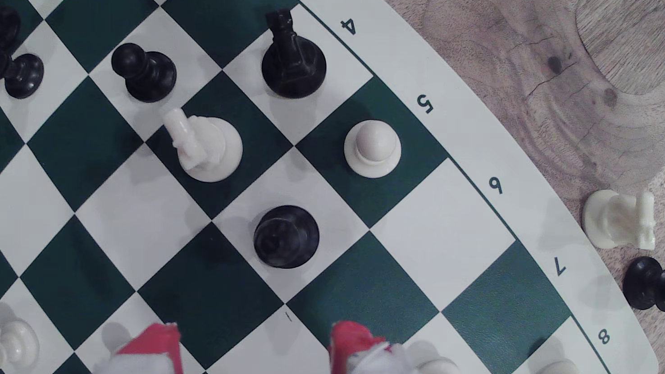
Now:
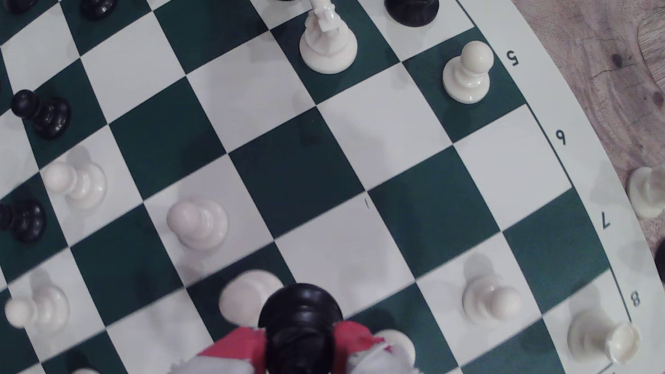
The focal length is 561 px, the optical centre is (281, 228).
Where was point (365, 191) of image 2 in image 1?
[284, 304]
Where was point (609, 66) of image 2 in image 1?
[545, 76]
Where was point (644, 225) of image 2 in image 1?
[606, 255]
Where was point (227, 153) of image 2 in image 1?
[136, 291]
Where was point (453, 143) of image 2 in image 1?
[369, 229]
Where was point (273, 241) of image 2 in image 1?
[205, 371]
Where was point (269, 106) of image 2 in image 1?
[164, 232]
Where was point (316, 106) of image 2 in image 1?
[212, 221]
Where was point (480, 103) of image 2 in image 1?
[394, 172]
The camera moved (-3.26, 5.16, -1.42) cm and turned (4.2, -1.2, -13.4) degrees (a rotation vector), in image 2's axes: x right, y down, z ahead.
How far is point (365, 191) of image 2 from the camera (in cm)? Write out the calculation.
In image 1: (284, 304)
Lens distortion: small
Corrected for the turn = (284, 304) rotated by (-4.2, 1.2, 13.4) degrees = (273, 346)
Shift in y = 346 − 191 = 155 px
Pixels from centre = 346 − 228 = 118 px
Depth = (focal length × move down − pixels from centre × move ahead) / shift = (561 × 5.16 − 118 × (-1.42)) / 155 = (2894.76 − (-167.56)) / 155 = 3062.32 / 155 = 19.8 cm
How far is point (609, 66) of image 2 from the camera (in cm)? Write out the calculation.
In image 1: (545, 76)
Lens distortion: too large to triangulate
Depth by eye ≈ 18.9 cm
